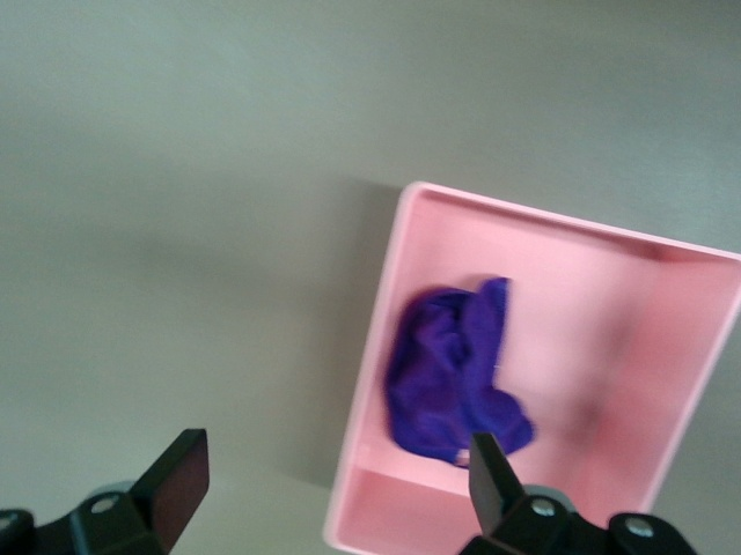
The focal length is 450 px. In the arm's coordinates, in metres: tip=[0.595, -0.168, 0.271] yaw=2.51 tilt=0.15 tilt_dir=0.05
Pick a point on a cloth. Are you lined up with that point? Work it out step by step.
Cloth: pixel (444, 398)
Spot straight below the gripper: (384, 309)
Gap right in the picture ≈ 0.048 m
Gap up in the picture ≈ -0.093 m
Picture right, in the arm's axes = (cos(yaw), sin(yaw)) = (cos(2.51), sin(2.51)) = (-0.807, 0.590)
Picture up, in the arm's axes = (-sin(yaw), cos(yaw)) = (-0.590, -0.807)
Move = gap right × picture right + gap up × picture up = 0.048 × (-0.807, 0.590) + (-0.093) × (-0.590, -0.807) = (0.016, 0.103) m
New position = tip + move = (0.595, -0.168) + (0.016, 0.103) = (0.611, -0.065) m
Distance to move = √(0.016² + 0.103²) = 0.104 m
Lined up (within 0.02 m)? 0.104 ≥ 0.02, so no
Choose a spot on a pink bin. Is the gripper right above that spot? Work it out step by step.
Pink bin: pixel (621, 317)
Spot straight below the gripper: (384, 309)
Gap right in the picture ≈ 0.211 m
Gap up in the picture ≈ -0.031 m
Picture right, in the arm's axes = (cos(yaw), sin(yaw)) = (cos(2.51), sin(2.51)) = (-0.807, 0.590)
Picture up, in the arm's axes = (-sin(yaw), cos(yaw)) = (-0.590, -0.807)
Move = gap right × picture right + gap up × picture up = 0.211 × (-0.807, 0.590) + (-0.031) × (-0.590, -0.807) = (-0.152, 0.150) m
New position = tip + move = (0.595, -0.168) + (-0.152, 0.150) = (0.443, -0.018) m
Distance to move = √((-0.152)² + 0.150²) = 0.214 m
Lined up (within 0.02 m)? 0.214 ≥ 0.02, so no
